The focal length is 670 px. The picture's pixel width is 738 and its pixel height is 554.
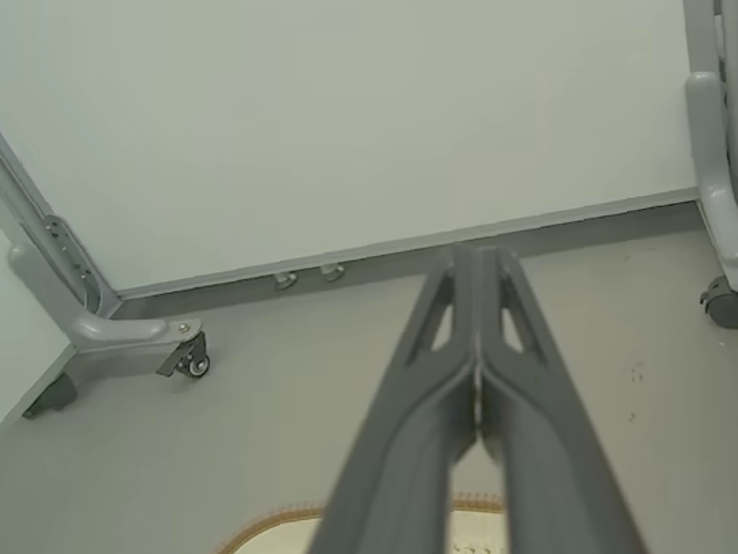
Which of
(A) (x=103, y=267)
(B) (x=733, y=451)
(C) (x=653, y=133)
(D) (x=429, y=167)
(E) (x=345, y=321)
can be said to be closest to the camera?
(B) (x=733, y=451)

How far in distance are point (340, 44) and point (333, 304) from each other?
408 mm

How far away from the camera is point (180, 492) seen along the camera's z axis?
852 millimetres

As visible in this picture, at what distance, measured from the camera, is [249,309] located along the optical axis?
1128mm

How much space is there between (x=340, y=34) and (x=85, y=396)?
2.240 feet

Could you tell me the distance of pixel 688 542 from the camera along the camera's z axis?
558 millimetres

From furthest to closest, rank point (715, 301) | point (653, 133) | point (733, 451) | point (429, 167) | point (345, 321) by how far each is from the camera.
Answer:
1. point (345, 321)
2. point (429, 167)
3. point (653, 133)
4. point (715, 301)
5. point (733, 451)

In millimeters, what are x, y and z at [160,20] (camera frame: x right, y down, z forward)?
(-263, -325, 849)

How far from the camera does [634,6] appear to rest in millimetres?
702

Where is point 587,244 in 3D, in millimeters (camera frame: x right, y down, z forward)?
(315, -45, 930)

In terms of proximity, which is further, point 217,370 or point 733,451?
point 217,370

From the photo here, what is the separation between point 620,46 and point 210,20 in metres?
0.51

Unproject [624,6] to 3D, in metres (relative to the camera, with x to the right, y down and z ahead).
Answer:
(0.292, -0.309, 0.705)

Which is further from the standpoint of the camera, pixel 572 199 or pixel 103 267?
pixel 103 267

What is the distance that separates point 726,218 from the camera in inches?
29.31

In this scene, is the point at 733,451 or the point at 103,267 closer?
the point at 733,451

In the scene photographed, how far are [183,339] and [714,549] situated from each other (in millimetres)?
722

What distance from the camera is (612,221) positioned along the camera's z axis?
3.111 ft

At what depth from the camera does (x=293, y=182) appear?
3.128 feet

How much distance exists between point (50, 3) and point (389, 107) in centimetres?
45.2

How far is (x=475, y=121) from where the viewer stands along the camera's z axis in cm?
83.4

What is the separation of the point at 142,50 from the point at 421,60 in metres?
0.37

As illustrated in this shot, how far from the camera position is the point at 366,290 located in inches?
40.98
